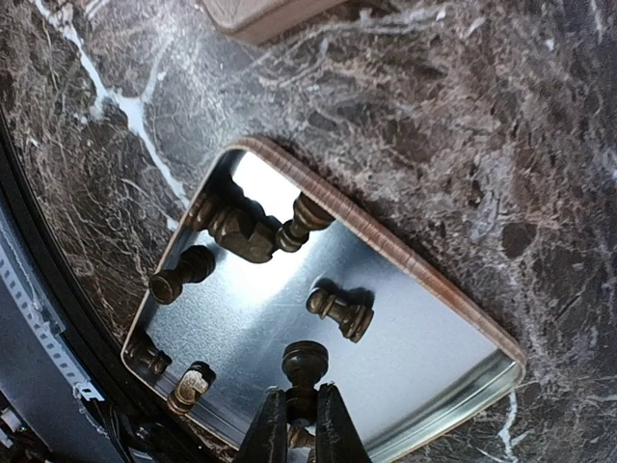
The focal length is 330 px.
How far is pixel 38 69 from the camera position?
0.141m

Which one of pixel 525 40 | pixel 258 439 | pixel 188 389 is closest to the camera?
pixel 258 439

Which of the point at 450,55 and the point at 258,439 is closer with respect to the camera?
the point at 258,439

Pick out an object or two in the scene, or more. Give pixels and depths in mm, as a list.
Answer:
- tray [423,275]: 118 mm

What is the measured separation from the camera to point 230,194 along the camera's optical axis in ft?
0.444

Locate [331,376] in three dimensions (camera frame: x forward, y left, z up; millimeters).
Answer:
(160, -16, -75)

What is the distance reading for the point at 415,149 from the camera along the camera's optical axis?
0.114 metres

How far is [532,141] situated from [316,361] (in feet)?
0.372

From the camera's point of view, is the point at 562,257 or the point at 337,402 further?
the point at 562,257

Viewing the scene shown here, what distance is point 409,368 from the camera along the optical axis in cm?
14.7

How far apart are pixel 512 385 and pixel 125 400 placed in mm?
278

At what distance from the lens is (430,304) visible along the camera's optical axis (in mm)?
133

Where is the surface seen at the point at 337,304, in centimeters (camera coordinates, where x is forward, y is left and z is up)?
(13.8, -1.6, -3.1)

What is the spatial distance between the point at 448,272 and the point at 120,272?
0.173 meters

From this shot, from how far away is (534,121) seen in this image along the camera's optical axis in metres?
0.098

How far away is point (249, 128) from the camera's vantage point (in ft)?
0.416

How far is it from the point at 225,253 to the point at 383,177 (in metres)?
0.077

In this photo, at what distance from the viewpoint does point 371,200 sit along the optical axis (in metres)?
0.125
